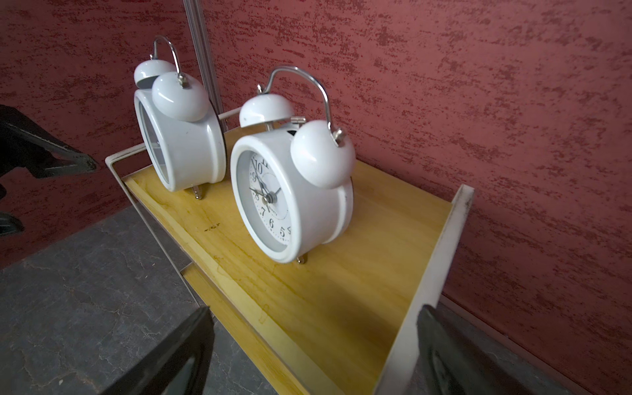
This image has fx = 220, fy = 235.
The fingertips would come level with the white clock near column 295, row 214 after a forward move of 37 mm.
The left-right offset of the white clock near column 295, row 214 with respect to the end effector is 10 mm to the left.
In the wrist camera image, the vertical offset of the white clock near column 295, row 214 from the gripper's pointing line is 27 mm up.
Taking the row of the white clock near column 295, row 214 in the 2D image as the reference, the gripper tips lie below it.
